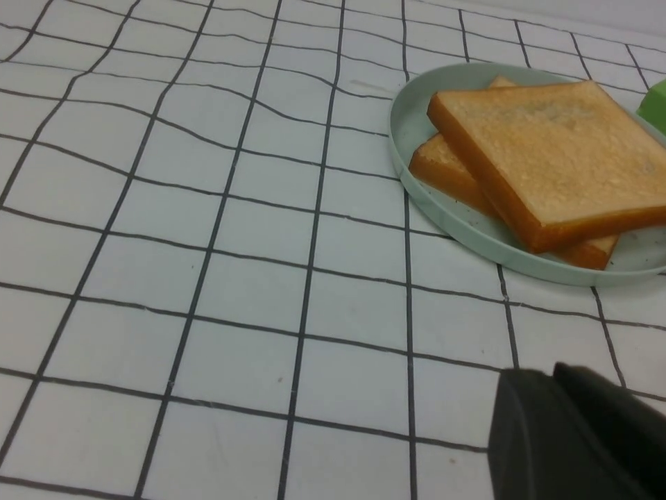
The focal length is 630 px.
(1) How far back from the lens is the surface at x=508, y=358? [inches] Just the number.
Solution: 11.0
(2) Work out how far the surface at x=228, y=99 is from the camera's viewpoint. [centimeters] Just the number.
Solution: 36.5
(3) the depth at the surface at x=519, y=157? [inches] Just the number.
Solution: 12.9
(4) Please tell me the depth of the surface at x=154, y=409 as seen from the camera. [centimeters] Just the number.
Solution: 22.5
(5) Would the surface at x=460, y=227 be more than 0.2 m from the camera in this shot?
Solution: Yes
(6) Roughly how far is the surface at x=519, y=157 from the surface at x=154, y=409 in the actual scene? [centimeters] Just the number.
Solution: 21.9
